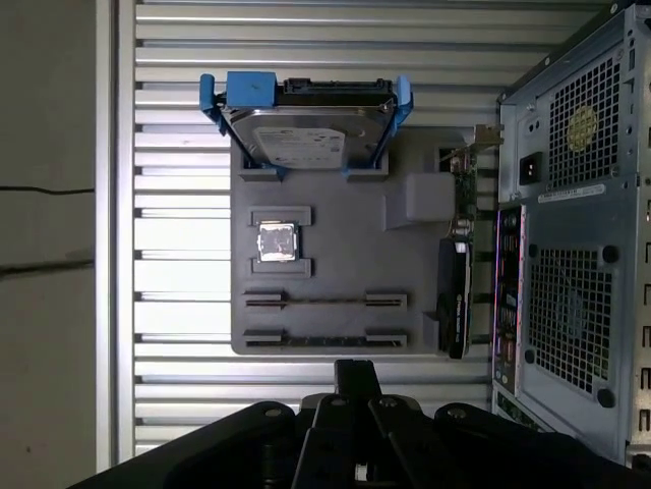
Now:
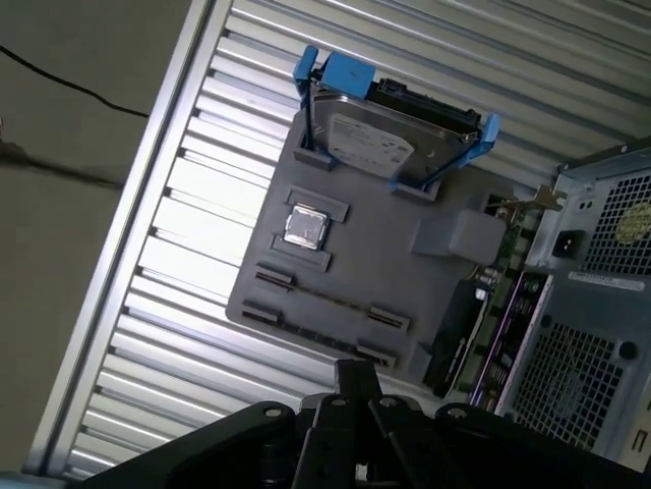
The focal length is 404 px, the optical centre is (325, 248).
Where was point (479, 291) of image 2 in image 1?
[459, 245]
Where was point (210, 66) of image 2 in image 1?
[135, 122]
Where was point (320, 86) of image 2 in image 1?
[229, 108]
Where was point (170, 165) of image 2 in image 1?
[131, 228]
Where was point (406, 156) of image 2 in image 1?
[342, 143]
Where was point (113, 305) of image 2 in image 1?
[125, 377]
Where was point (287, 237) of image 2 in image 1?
[263, 257]
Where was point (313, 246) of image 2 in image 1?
[291, 256]
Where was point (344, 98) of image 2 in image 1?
[257, 111]
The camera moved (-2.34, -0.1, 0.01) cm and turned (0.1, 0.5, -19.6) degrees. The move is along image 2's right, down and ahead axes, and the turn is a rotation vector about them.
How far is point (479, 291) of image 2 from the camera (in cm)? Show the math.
In image 1: (459, 245)
Lens distortion: small
Without the rotation = (459, 245) rotated by (-0.1, -0.5, 19.6) degrees = (448, 290)
Parallax in x = 448 - 479 = -31 px
Pixels from centre = 448 - 325 = 123 px
Depth = (focal length * move right - pixels from centre * move ahead) / parallax = (404 * (-2.34) - 123 * 0.01) / (-31) = (-945.36 - 1.23) / (-31) = -946.59 / (-31) = 30.5 cm
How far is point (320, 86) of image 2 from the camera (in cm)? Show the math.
In image 1: (229, 108)
Lens distortion: small
Without the rotation = (229, 108) rotated by (-0.1, -0.5, 19.6) degrees = (278, 84)
Parallax in x = 278 - 320 = -42 px
Pixels from centre = 278 - 325 = -47 px
Depth = (focal length * move right - pixels from centre * move ahead) / parallax = (404 * (-2.34) - (-47) * 0.01) / (-42) = (-945.36 - (-0.47)) / (-42) = -944.89 / (-42) = 22.5 cm
